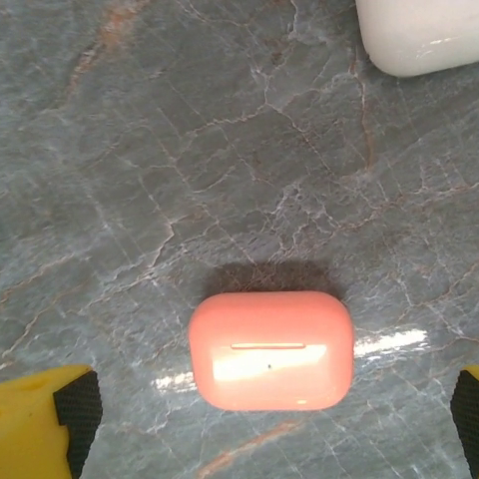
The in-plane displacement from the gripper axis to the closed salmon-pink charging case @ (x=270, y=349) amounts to 0.002 m left and 0.020 m down.
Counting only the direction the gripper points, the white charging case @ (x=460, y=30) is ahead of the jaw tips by 0.059 m.
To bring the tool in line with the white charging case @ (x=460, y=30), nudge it right.
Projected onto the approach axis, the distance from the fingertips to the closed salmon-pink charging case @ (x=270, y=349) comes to 0.034 m.
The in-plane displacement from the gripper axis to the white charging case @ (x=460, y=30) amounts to 0.054 m right and 0.077 m up.
